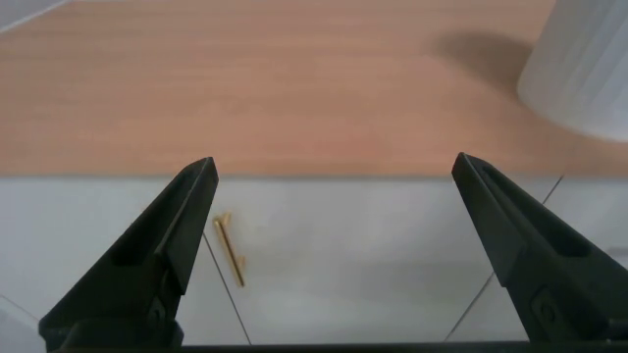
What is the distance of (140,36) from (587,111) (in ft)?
2.105

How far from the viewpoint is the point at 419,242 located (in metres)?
0.384

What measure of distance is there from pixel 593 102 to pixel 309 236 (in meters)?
0.307

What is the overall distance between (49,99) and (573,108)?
59.2cm

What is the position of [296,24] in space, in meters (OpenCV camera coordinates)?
(-0.027, -0.288, 0.586)

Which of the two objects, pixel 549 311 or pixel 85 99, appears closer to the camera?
pixel 549 311

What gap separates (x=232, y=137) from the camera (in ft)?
1.083

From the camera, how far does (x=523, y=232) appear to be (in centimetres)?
8.8

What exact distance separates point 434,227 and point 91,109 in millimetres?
427

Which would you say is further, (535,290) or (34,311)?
(34,311)

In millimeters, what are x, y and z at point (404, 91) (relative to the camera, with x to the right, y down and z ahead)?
(115, -109, 393)

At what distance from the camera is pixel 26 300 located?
54.0 centimetres

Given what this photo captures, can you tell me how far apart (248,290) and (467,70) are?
0.454 meters

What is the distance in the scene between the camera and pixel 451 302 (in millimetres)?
522

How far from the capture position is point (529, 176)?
0.286m

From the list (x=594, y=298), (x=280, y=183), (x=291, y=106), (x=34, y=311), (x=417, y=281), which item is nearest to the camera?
(x=594, y=298)

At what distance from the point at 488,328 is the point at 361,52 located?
22.86 inches

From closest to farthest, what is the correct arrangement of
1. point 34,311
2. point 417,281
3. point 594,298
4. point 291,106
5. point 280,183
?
point 594,298 → point 280,183 → point 291,106 → point 417,281 → point 34,311

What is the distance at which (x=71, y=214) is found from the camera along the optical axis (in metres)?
0.350

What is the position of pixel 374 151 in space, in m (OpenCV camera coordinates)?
(0.061, -0.028, 0.310)

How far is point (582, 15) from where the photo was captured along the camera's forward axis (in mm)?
269

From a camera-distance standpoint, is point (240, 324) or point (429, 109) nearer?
point (429, 109)

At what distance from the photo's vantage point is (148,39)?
1.772 ft
